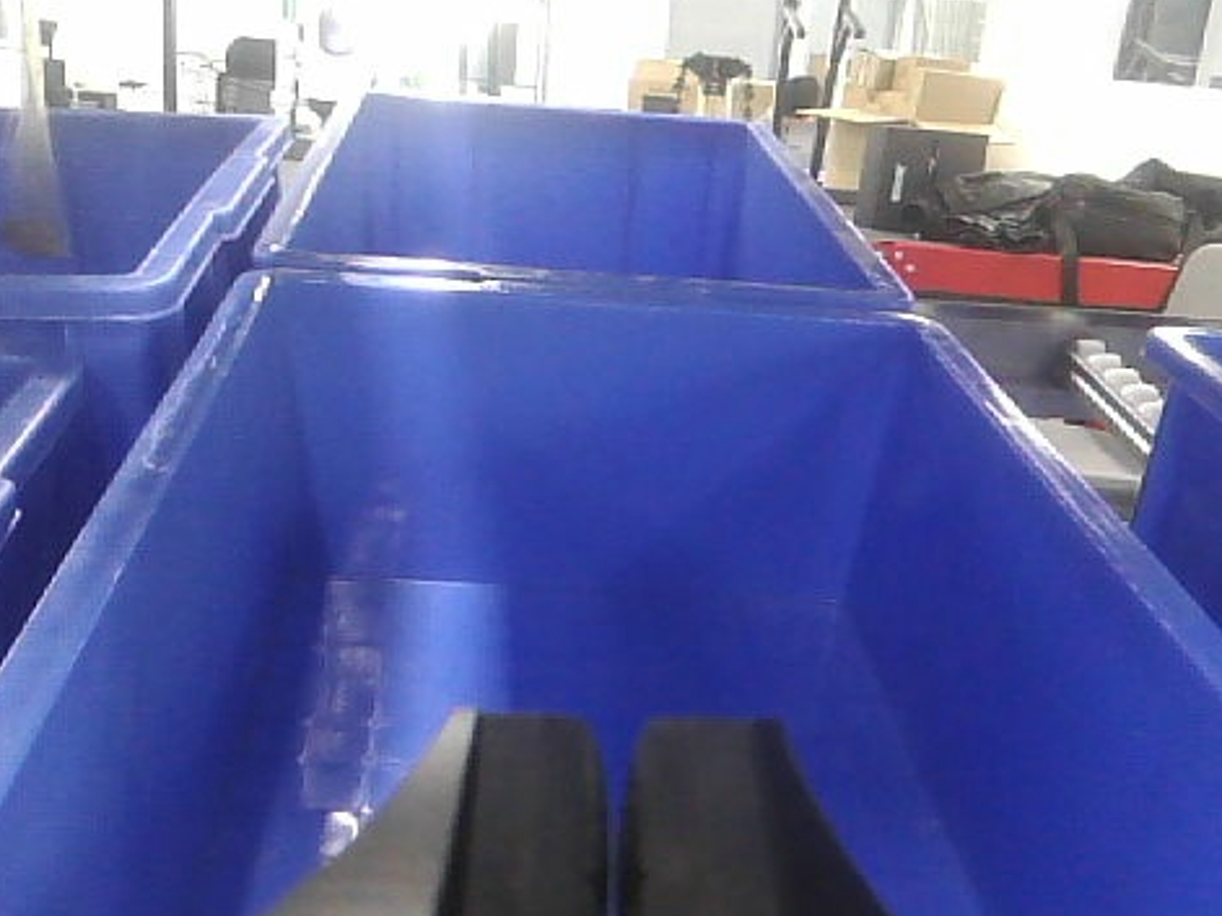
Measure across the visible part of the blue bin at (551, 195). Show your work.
Real size ≈ 34.2 cm
Endpoints: (304, 178), (840, 216)
Size in pixels = √((840 − 304)² + (216 − 178)²) = 537 px
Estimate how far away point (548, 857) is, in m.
0.096
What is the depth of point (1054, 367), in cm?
118.2
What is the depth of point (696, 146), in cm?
107.4
